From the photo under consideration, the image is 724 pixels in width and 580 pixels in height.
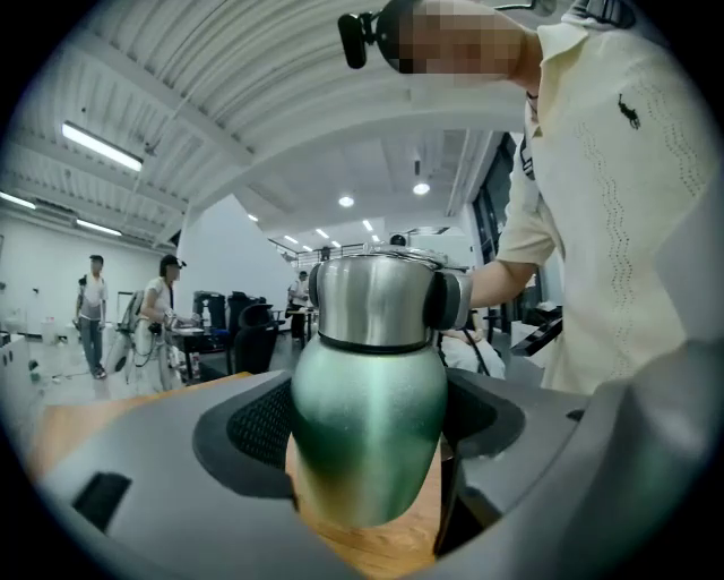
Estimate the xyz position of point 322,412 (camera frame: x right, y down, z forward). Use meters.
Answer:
(-0.015, 0.046, 0.054)

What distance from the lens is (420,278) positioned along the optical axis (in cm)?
6.8

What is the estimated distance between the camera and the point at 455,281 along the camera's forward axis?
0.231 ft

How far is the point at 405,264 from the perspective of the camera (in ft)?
0.21

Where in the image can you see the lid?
(405, 250)

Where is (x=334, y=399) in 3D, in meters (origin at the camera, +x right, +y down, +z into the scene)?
(-0.011, 0.040, 0.055)

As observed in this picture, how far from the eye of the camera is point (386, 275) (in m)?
0.06

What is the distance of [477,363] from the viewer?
0.89 m

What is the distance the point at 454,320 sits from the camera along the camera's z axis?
7.1 centimetres

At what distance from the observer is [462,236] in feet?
0.54

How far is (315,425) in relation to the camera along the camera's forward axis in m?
0.06
